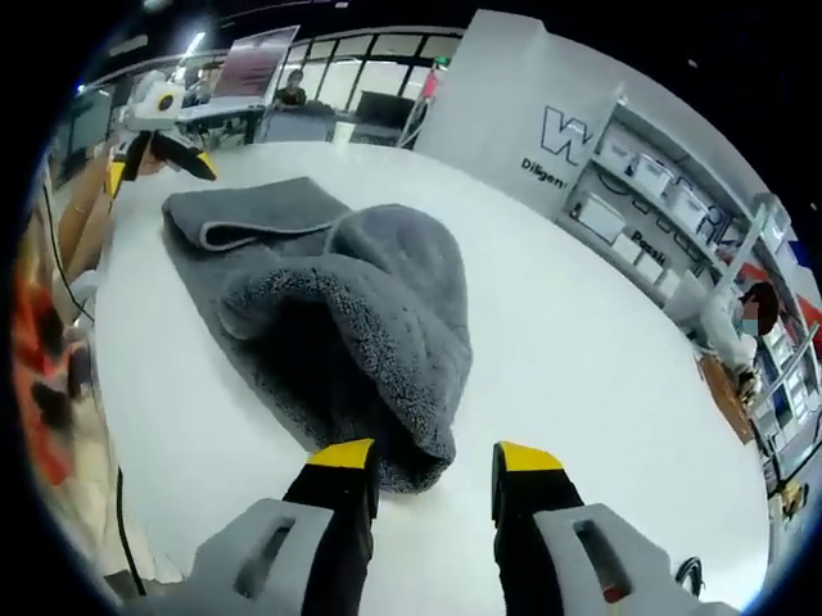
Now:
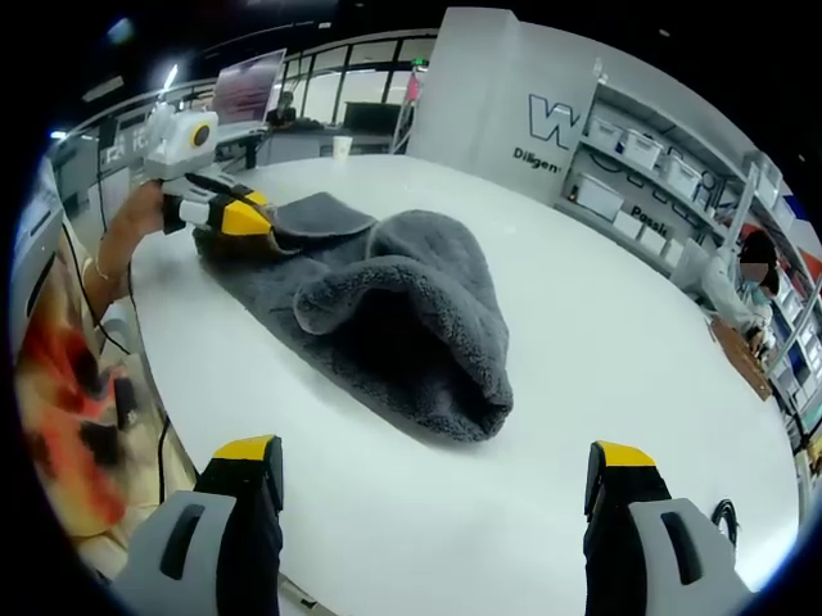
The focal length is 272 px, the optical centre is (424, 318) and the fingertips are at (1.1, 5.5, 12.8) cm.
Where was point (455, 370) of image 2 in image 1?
[383, 409]
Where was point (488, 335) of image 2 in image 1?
[434, 369]
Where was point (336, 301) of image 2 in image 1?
[250, 305]
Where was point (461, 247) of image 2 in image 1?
[438, 250]
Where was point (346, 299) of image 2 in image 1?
[260, 305]
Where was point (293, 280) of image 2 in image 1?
[240, 270]
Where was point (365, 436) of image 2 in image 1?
[281, 467]
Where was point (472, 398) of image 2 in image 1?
[403, 444]
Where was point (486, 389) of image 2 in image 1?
[417, 439]
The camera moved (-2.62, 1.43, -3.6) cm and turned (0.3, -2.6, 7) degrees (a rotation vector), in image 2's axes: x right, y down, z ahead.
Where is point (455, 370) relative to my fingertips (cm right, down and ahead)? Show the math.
In image 1: (383, 409)
Lens distortion: small
With the camera's turn undone = (383, 409) rotated by (-0.3, 2.6, -7) degrees = (407, 414)
Shift in x = 407 − 455 = -48 px
Pixels from centre = 407 − 424 = -17 px
Depth = (focal length × move right − pixels from centre × move ahead) ÷ shift = (272 × (-2.62) − (-17) × (-3.6)) ÷ (-48) = (-712.64 − 61.2) ÷ (-48) = -773.84 ÷ (-48) = 16.1 cm
Right of the camera = (x − centre x) × depth ÷ focal length = (455 − 424) × 16.1 ÷ 272 = 1.8 cm
Down from the camera = (y − centre y) × depth ÷ focal length = (370 − 318) × 16.1 ÷ 272 = 3.1 cm
From the fingertips = (right, down, depth) − fingertips = (1.8, 3.1, 16.1) − (1.1, 5.5, 12.8) = (0.7, -2.4, 3.3) cm
Between the fingers? no
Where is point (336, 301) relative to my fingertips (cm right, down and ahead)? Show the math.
In image 1: (250, 305)
Lens distortion: too large to triangulate
Estimated depth ≈ 15.0 cm
Right of the camera ≈ -5.0 cm
Down from the camera ≈ -1.0 cm
From the fingertips = (right, down, depth) − fingertips = (-5.0, -1.0, 15.0) − (1.1, 5.5, 12.8) = (-6.1, -6.5, 2.2) cm
Between the fingers? no
